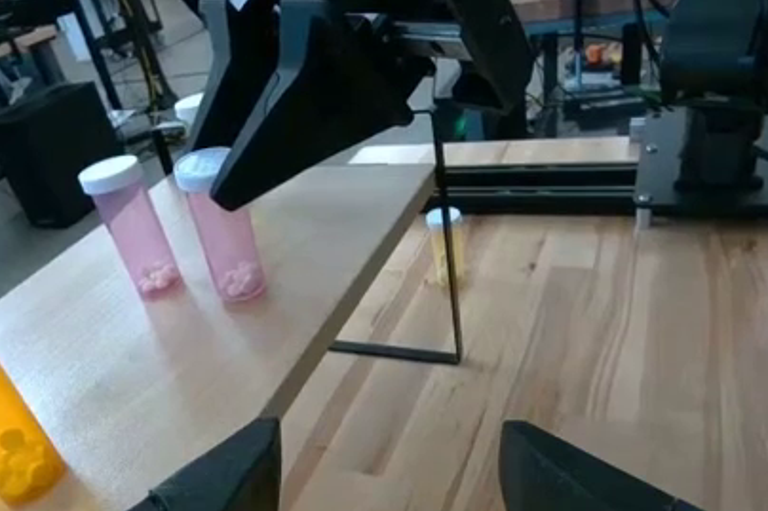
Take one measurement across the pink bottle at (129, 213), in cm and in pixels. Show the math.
Actual span ≈ 6.4 cm
Opposite edges: (102, 159), (167, 289)
Span in the image = √((167 - 102)² + (289 - 159)²) = 145 px
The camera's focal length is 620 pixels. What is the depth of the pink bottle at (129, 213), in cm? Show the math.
Depth = focal length × actual span / span in the image = 620 × 6.4 / 145 = 27.4 cm
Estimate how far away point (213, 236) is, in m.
0.254
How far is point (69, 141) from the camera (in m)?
2.910
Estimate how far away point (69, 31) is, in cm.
368.1
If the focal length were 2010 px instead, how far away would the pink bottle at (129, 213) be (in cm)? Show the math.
Depth = focal length × actual span / span in the image = 2010 × 6.4 / 145 = 88.7 cm
